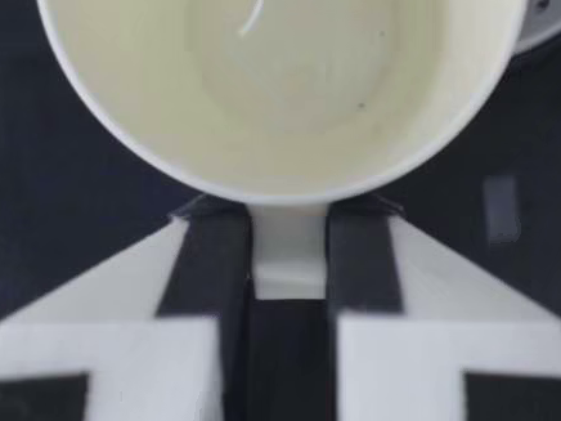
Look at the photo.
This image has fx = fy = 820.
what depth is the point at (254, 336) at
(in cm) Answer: 25.7
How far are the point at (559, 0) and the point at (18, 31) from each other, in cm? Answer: 16.9
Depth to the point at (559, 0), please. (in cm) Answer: 22.6
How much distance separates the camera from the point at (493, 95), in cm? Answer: 25.9
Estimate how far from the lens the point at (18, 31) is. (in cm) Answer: 26.9
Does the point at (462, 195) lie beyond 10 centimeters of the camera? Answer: Yes
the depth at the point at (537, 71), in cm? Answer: 25.7
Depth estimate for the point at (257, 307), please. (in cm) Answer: 25.6
